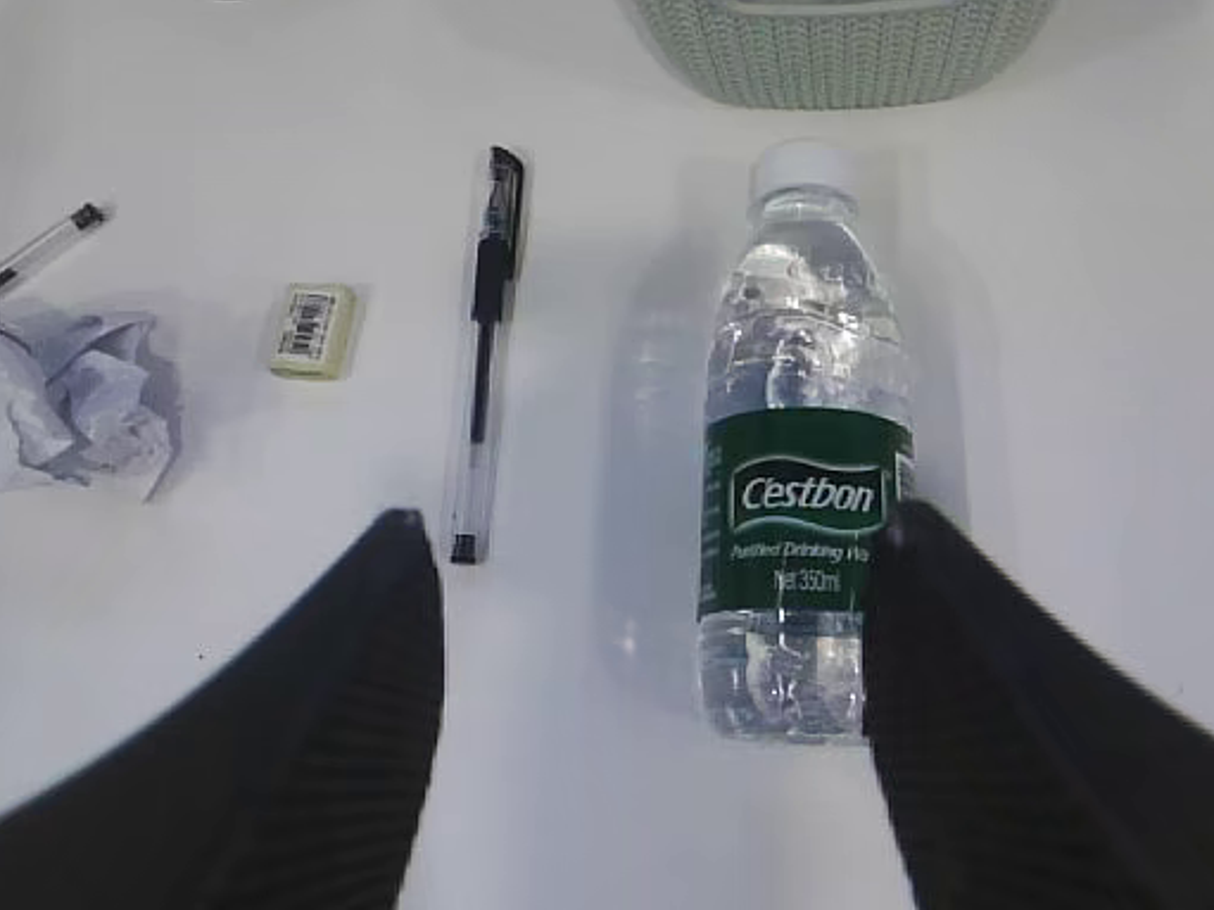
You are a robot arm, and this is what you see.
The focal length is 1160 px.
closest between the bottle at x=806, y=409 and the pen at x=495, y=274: bottle
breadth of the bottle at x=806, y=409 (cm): 5.7
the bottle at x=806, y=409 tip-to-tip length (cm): 17.5
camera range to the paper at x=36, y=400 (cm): 35.5
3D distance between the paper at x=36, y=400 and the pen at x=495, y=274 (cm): 14.6
